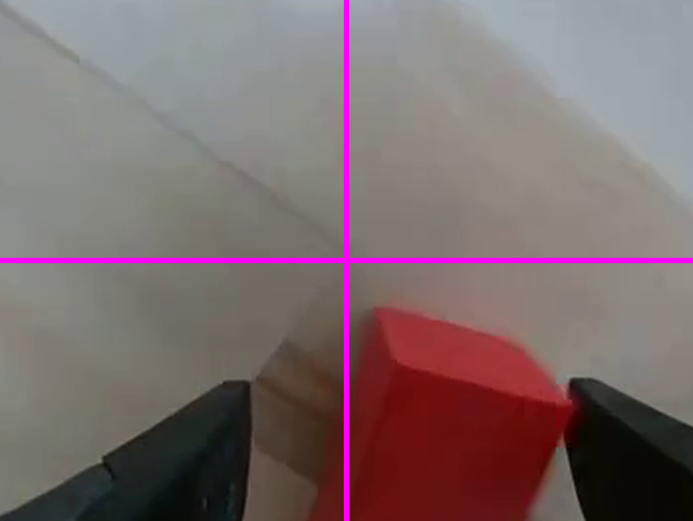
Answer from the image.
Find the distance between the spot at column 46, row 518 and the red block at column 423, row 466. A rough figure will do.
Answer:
That's roughly 54mm.
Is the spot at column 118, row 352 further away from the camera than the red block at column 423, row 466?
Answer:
yes
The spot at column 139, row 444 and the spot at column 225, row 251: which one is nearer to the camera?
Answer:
The spot at column 139, row 444 is closer to the camera.
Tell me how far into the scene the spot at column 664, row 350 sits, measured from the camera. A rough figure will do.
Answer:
127mm, roughly.
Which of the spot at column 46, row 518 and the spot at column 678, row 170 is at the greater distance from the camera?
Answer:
My answer is the spot at column 678, row 170.
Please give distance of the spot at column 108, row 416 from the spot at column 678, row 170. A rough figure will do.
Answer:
Somewhere around 117mm.
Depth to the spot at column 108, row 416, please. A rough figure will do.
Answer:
It's roughly 125mm from the lens.
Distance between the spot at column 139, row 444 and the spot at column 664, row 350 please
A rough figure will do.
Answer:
101mm or so.
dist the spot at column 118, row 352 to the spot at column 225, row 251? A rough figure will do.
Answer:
Roughly 29mm.
